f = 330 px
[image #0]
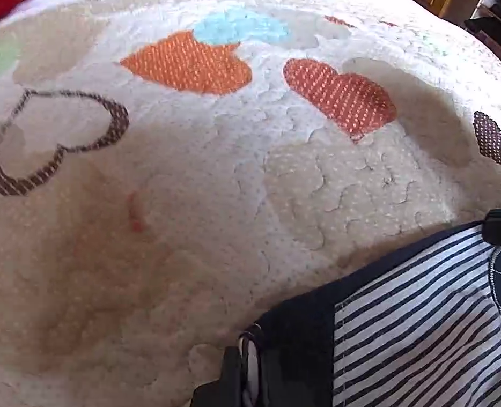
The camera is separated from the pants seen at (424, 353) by 0.124 meters.
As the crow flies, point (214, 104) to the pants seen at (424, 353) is 0.187 meters.
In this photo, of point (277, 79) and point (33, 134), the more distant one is point (277, 79).
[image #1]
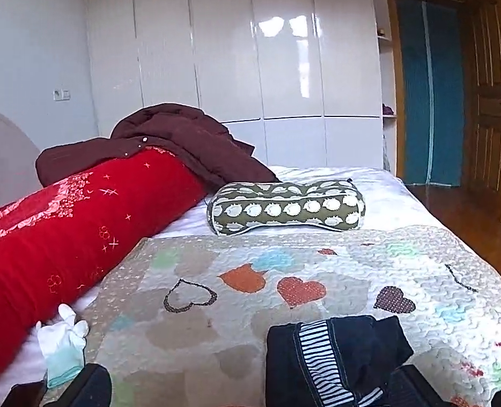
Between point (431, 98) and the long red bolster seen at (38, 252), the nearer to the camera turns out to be the long red bolster seen at (38, 252).
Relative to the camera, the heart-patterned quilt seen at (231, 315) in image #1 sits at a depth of 0.518 meters.
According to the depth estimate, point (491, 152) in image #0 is 0.238 meters from the camera.
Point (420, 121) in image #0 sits 0.235 meters from the camera.
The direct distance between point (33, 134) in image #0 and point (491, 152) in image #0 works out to 0.362 meters.
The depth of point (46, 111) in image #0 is 0.203 meters.
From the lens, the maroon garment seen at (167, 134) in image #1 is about 1.036 meters away.
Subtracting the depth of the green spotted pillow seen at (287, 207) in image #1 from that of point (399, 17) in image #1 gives 1.734 meters.
